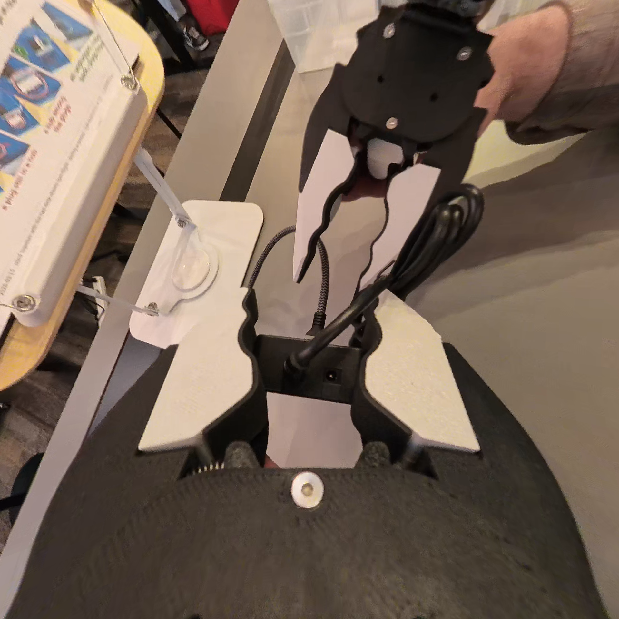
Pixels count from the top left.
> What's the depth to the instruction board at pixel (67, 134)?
I'd say 200 millimetres.
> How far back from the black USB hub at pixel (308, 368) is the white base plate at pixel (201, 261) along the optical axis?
Approximately 267 millimetres.
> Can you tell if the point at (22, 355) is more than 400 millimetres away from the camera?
No
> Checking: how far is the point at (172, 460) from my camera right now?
It's about 57 millimetres away.
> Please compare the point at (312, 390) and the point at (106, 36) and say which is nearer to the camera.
The point at (312, 390) is the nearer one.
